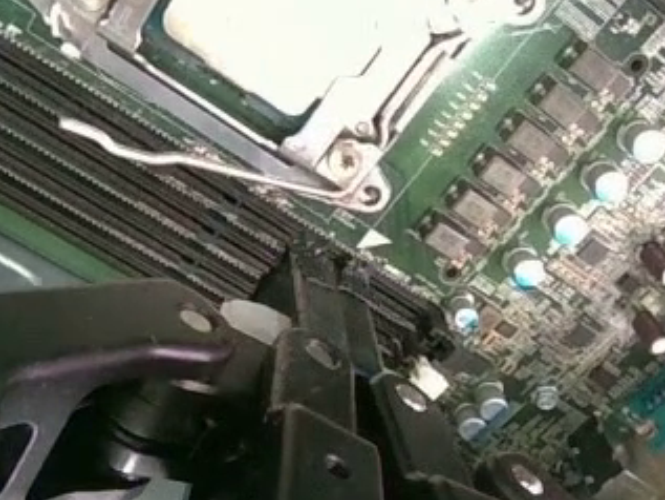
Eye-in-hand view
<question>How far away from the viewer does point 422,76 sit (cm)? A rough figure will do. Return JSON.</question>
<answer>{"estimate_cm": 20}</answer>
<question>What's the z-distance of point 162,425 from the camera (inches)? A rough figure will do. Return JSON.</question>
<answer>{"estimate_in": 4}</answer>
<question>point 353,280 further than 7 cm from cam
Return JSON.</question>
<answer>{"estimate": true}</answer>
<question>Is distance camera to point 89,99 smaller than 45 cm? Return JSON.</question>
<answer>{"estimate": true}</answer>
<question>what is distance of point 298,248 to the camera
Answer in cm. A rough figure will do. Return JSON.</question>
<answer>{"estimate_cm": 16}</answer>
